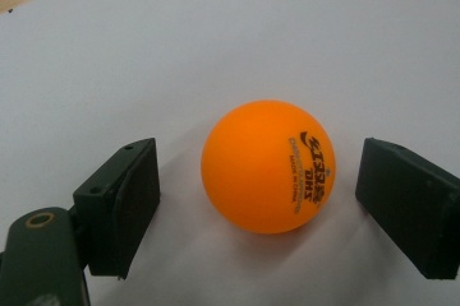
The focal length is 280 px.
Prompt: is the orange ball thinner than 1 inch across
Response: no

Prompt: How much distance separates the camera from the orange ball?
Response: 2.8 inches

